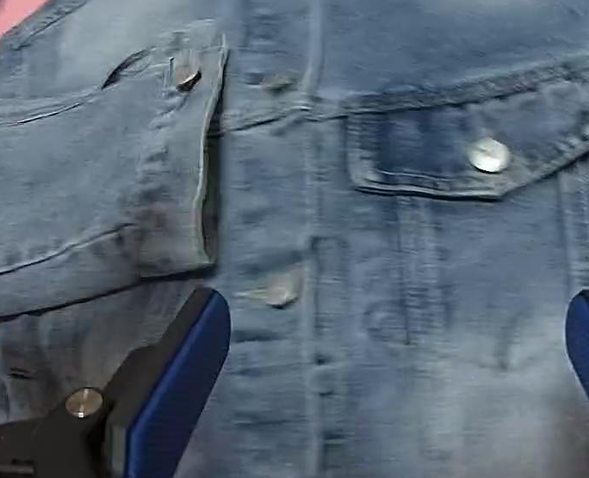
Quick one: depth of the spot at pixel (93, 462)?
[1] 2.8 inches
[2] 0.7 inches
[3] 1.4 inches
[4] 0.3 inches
[1]
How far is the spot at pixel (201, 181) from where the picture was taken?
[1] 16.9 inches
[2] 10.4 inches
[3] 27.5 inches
[2]
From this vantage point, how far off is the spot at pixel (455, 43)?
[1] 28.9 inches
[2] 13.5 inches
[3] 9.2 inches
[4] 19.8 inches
[3]
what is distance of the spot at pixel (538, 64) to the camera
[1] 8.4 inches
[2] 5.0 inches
[1]
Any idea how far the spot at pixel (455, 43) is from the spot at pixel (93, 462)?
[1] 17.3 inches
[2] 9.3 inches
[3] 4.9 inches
[2]
